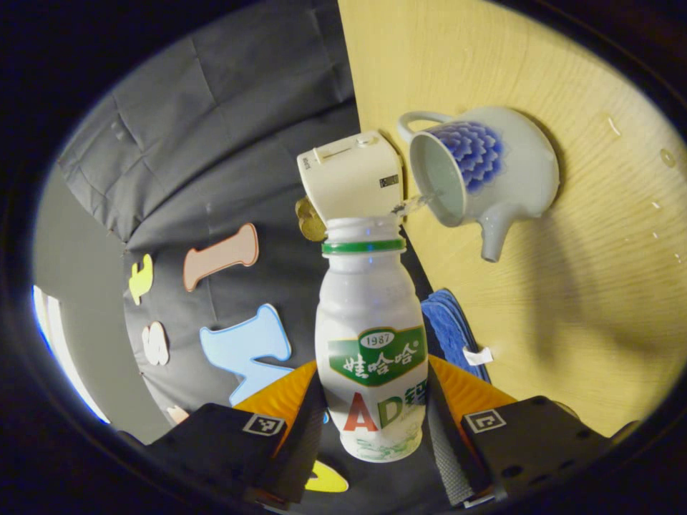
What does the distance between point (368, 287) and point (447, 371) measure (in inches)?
3.01

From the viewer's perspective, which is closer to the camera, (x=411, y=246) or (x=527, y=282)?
(x=527, y=282)

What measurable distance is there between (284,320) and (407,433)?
1.652 feet

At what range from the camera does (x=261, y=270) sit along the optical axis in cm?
62.1

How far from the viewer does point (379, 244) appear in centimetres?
9.7

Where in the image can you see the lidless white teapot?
(505, 172)

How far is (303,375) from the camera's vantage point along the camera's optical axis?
0.11m

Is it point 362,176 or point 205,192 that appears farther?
point 205,192

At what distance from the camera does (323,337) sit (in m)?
0.10

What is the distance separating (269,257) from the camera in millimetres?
628

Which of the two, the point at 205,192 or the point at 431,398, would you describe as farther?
the point at 205,192

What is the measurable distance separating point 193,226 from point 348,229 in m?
0.89

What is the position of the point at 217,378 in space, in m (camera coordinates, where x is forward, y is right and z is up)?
(0.539, -0.406, -0.418)

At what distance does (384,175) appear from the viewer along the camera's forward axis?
0.37m

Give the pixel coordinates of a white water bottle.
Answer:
[371, 336]

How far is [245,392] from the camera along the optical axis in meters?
0.51

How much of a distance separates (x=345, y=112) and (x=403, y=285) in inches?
33.38

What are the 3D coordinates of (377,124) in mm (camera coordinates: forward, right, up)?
(403, 62, 321)

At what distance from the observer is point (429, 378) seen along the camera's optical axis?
10.2 centimetres
